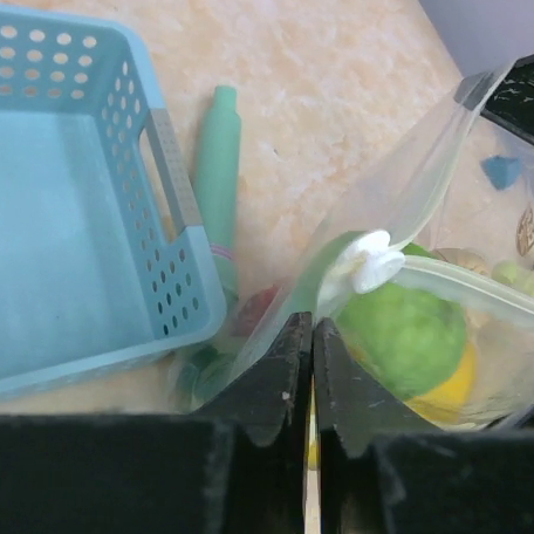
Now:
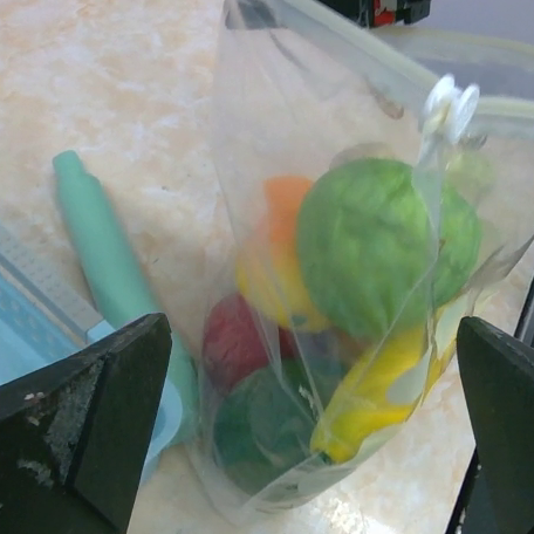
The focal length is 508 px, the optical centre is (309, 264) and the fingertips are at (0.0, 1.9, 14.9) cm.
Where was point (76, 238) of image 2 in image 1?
[203, 152]
